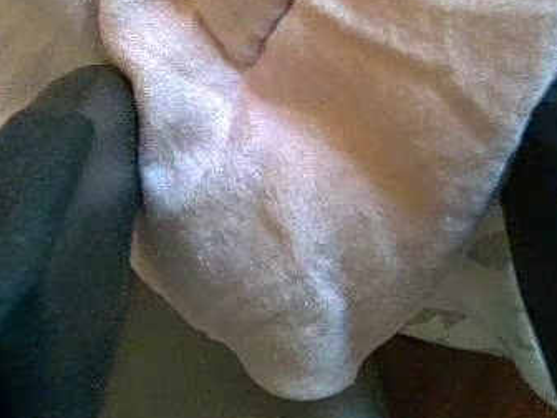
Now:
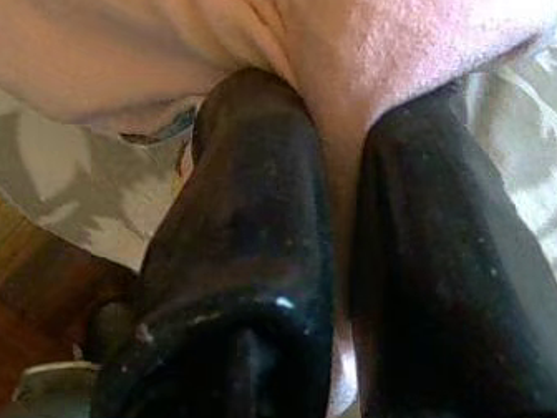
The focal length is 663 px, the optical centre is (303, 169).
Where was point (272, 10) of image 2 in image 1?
moved
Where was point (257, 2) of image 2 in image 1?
moved
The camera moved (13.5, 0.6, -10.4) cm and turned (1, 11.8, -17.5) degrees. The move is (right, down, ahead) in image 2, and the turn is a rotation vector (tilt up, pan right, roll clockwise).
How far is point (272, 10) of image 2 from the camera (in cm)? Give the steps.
Same point in image 1: it moved, so can't triangulate
Depth by eye ≈ 8.2 cm
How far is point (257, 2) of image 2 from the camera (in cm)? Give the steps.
Same point in image 1: it moved, so can't triangulate
Depth by eye ≈ 8.3 cm
